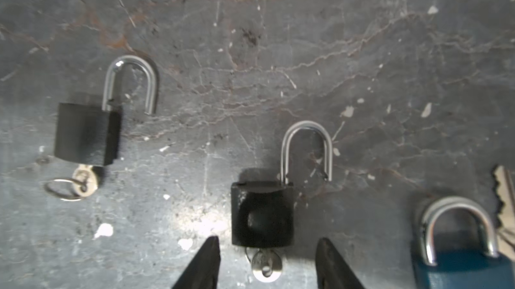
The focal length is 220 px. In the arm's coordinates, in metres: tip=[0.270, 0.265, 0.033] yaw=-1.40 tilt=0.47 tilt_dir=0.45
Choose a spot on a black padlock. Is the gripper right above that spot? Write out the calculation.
Black padlock: at (261, 200)
Going straight down, the gripper lands at: (269, 235)
Error right in the image ≈ -0.003 m
Error up in the image ≈ 0.016 m
Image right, in the arm's axes = (cos(yaw), sin(yaw)) = (cos(-1.40), sin(-1.40)) = (0.170, -0.985)
Image up, in the arm's axes = (-sin(yaw), cos(yaw)) = (0.985, 0.170)
Move = error right × image right + error up × image up = -0.003 × (0.170, -0.985) + 0.016 × (0.985, 0.170) = (0.015, 0.006) m
Target = tip + move = (0.270, 0.265) + (0.015, 0.006) = (0.285, 0.271) m
Distance to move = √(0.015² + 0.006²) = 0.016 m
Lined up (within 0.02 m)? 0.016 < 0.02, so yes
